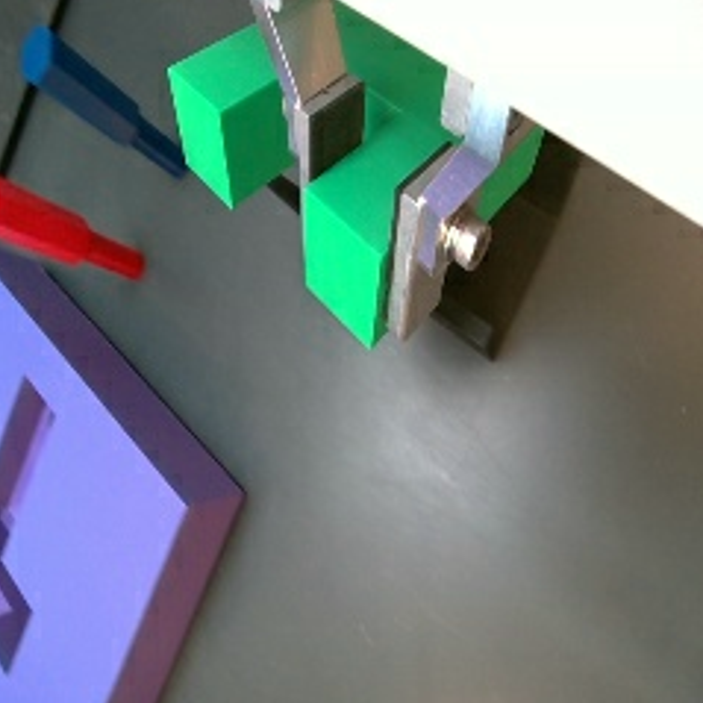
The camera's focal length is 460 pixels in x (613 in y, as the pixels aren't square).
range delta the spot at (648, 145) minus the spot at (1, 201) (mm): -155
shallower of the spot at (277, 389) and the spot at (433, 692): spot at (433, 692)
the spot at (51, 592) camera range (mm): 243
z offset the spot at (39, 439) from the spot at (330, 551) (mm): 40
